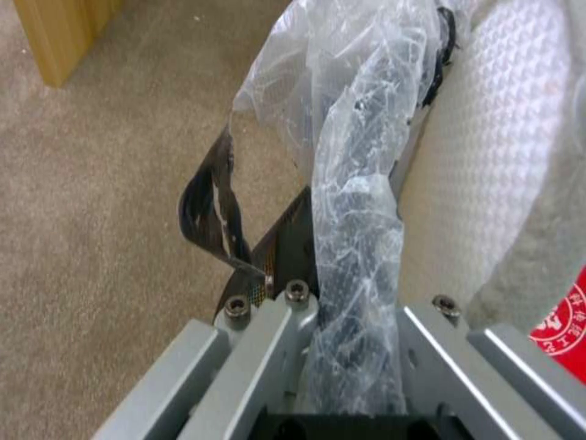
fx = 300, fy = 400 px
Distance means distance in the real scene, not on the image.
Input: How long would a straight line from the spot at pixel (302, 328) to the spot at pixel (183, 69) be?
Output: Roughly 24.7 in in a straight line.
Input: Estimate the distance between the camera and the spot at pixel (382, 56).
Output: About 4.4 in from the camera.
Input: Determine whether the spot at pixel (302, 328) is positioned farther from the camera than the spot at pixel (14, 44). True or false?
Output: False.
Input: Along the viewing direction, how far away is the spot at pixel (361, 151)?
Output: I'd say 4.3 in.
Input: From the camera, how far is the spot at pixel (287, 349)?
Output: 3.5 in, roughly.
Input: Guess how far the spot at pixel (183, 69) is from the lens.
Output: The depth is 24.4 in.
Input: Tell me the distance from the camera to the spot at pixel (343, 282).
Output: Its depth is about 4.2 in.
